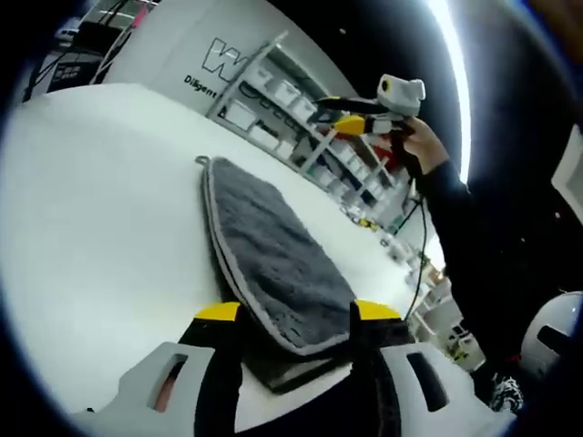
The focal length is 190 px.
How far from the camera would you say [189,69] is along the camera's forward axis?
174.3 cm

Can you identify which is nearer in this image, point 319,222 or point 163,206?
point 163,206

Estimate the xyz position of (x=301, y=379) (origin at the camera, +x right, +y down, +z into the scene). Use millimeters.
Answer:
(4, 121, 107)

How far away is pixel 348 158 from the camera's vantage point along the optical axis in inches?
123.95

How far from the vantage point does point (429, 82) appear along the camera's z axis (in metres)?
1.681

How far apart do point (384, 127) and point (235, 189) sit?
10.47 inches

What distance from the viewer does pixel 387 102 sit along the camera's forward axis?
0.897ft

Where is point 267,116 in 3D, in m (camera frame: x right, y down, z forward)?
(-0.441, -1.581, 2.723)

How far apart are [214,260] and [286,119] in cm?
319.4

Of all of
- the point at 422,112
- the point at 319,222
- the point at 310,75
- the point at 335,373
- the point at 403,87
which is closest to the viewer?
the point at 335,373

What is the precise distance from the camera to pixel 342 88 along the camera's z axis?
2.965m

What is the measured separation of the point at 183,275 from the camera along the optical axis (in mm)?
124

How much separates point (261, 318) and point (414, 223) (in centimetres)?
607.9

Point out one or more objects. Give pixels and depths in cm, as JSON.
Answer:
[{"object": "towel", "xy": [269, 259], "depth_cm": 18.3}]

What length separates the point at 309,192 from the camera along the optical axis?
0.926 metres

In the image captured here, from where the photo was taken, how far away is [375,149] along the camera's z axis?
4.074m

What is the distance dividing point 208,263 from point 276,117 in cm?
311.9

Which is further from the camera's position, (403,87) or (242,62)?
(242,62)
